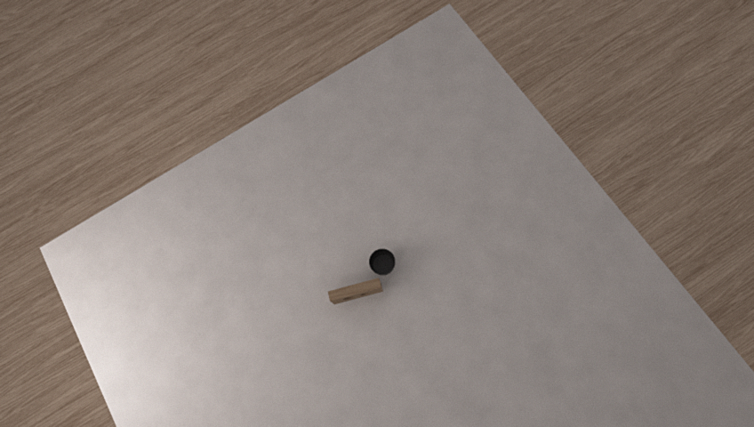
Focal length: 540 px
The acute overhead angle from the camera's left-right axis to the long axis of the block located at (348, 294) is 14°.
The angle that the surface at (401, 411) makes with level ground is 0°.
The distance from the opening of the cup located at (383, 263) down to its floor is 1.4 in.
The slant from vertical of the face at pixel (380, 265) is 89°.
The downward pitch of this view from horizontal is 73°.
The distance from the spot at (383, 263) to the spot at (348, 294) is 4.5 in.
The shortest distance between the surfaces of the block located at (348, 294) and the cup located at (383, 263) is 0.4 in.
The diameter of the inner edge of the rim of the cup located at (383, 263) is 2.1 in.
